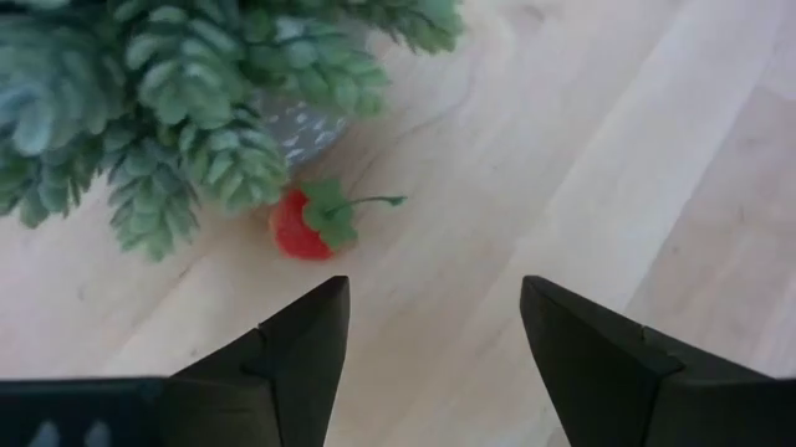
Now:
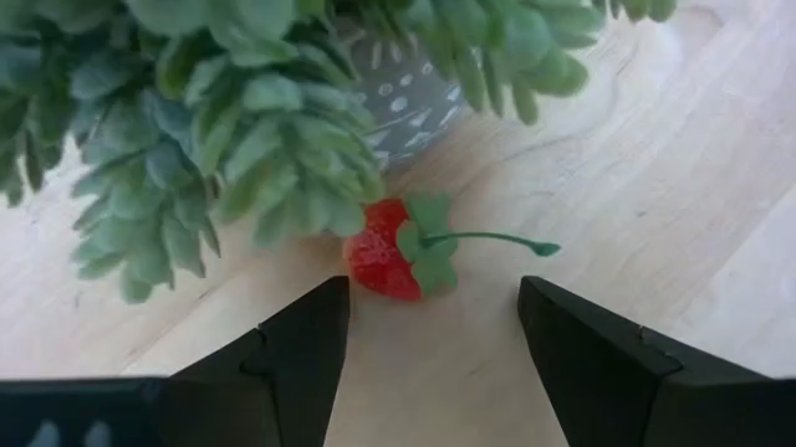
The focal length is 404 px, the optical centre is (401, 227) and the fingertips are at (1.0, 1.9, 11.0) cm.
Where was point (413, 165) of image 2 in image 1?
[329, 152]
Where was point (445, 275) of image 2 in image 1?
[347, 235]
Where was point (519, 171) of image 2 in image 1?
[408, 147]
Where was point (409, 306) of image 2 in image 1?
[322, 264]
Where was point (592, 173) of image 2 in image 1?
[461, 141]
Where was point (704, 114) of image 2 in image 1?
[535, 88]
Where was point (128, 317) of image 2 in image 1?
[123, 300]
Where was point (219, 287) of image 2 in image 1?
[192, 265]
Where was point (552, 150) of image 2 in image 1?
[430, 128]
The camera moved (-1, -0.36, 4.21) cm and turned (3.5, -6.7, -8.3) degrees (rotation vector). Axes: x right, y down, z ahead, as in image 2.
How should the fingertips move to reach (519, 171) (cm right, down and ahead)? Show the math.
Same point in image 1: (408, 147)
Lens distortion: small
Without the rotation = (408, 147) rotated by (-3.5, 6.7, 8.3) degrees = (465, 177)
Shift in x = 465 - 519 = -54 px
Pixels from centre = 465 - 401 = 64 px
Depth = (focal length · move right - pixels from centre · move ahead) / shift = (404 · (-1) - 64 · 4.21) / (-54) = (-404 - 269.44) / (-54) = -673.44 / (-54) = 12.5 cm
Right of the camera = (x - centre x) · depth / focal length = (519 - 401) · 12.5 / 404 = 3.7 cm
Down from the camera = (y - centre y) · depth / focal length = (171 - 227) · 12.5 / 404 = -1.7 cm
Offset = (right, down, depth) - fingertips = (3.7, -1.7, 12.5) - (1.0, 1.9, 11.0) = (2.7, -3.6, 1.5) cm
Is that point where the fingertips would close? no
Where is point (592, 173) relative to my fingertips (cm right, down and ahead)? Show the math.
Same point in image 1: (461, 141)
Lens distortion: small
Without the rotation = (461, 141) rotated by (-3.5, 6.7, 8.3) degrees = (520, 178)
Shift in x = 520 - 592 = -72 px
Pixels from centre = 520 - 401 = 119 px
Depth = (focal length · move right - pixels from centre · move ahead) / shift = (404 · (-1) - 119 · 4.21) / (-72) = (-404 - 500.99) / (-72) = -904.99 / (-72) = 12.6 cm
Right of the camera = (x - centre x) · depth / focal length = (592 - 401) · 12.6 / 404 = 6.0 cm
Down from the camera = (y - centre y) · depth / focal length = (173 - 227) · 12.6 / 404 = -1.7 cm
Offset = (right, down, depth) - fingertips = (6.0, -1.7, 12.6) - (1.0, 1.9, 11.0) = (5.0, -3.6, 1.6) cm
Is that point where the fingertips would close? no
